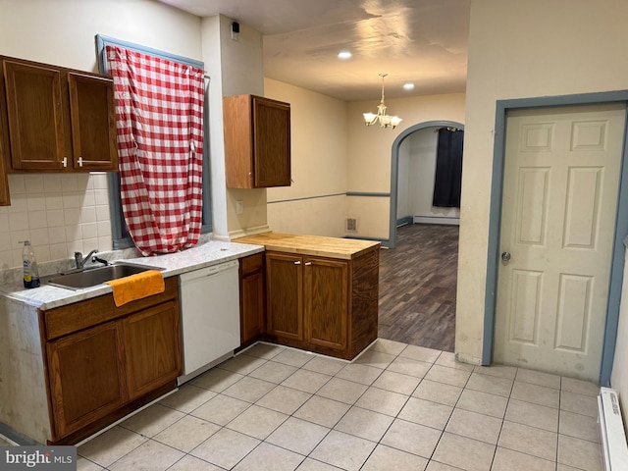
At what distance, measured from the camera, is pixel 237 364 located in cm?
337

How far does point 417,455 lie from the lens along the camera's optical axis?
229cm

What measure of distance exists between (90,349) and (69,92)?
1.41 metres

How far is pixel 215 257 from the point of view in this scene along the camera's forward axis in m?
3.15

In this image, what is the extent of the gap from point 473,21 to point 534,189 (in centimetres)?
124

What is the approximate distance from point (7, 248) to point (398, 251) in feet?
20.6

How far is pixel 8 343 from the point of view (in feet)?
7.54

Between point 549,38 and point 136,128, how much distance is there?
2796mm

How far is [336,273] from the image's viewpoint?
3293 mm

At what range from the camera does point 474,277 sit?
327cm

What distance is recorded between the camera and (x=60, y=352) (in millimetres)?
2191

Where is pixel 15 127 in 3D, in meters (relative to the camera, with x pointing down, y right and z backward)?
(-0.55, -1.51, -2.20)

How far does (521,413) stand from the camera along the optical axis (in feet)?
8.80

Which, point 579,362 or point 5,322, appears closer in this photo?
point 5,322

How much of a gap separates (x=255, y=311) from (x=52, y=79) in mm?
2124

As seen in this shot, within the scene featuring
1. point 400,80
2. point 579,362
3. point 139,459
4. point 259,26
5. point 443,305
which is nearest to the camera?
point 139,459

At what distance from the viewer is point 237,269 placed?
3.33m

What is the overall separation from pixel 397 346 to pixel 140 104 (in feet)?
8.96

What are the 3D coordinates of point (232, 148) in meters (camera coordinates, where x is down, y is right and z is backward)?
(-0.72, -0.68, -3.60)

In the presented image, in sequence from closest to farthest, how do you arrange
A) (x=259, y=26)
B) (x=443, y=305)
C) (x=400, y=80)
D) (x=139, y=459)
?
(x=139, y=459), (x=259, y=26), (x=443, y=305), (x=400, y=80)

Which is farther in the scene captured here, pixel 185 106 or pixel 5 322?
pixel 185 106

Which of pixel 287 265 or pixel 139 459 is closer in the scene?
pixel 139 459

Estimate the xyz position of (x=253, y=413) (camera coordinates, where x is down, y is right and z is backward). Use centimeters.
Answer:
(109, -37, -269)
